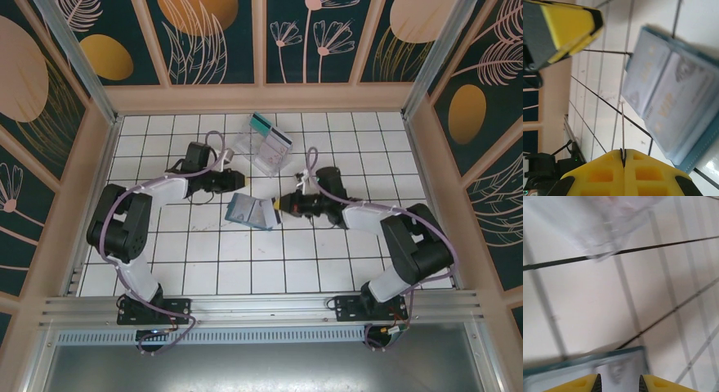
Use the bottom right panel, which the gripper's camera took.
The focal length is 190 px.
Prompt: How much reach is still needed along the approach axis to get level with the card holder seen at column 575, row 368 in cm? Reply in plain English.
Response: Roughly 6 cm ahead of the tips.

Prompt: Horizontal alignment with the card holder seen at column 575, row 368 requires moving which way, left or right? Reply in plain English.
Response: Left, no doubt.

